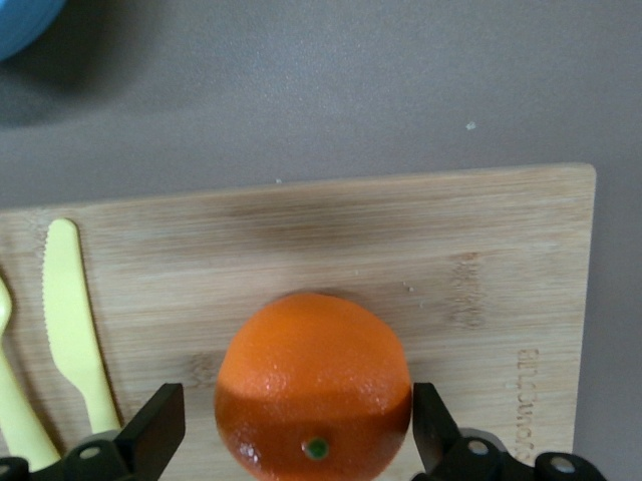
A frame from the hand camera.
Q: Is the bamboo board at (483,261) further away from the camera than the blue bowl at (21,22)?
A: yes
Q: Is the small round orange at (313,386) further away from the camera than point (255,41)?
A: no
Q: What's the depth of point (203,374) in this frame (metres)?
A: 0.182 metres
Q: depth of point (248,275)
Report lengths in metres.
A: 0.171 metres
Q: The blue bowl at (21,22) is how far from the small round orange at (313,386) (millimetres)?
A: 148 millimetres
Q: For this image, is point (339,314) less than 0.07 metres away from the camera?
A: no
